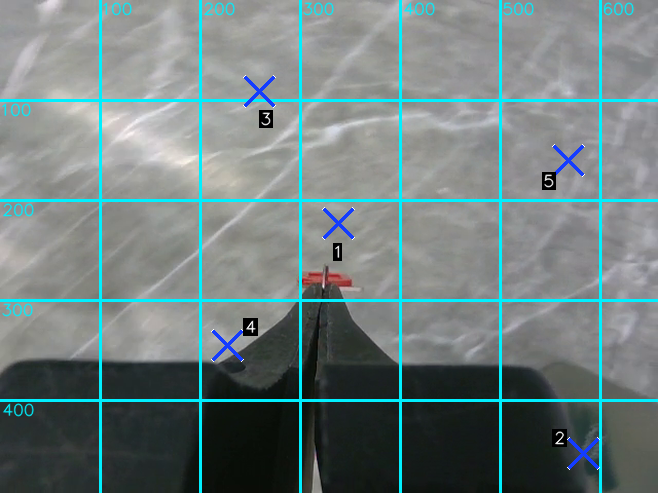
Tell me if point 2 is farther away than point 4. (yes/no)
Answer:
no
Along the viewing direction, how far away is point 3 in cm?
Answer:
approximately 32.0cm
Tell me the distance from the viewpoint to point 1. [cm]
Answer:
approximately 32.7cm
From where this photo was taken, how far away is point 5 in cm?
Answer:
approximately 34.6cm
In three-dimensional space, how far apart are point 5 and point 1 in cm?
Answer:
approximately 20.6cm
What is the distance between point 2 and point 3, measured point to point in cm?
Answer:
approximately 34.8cm
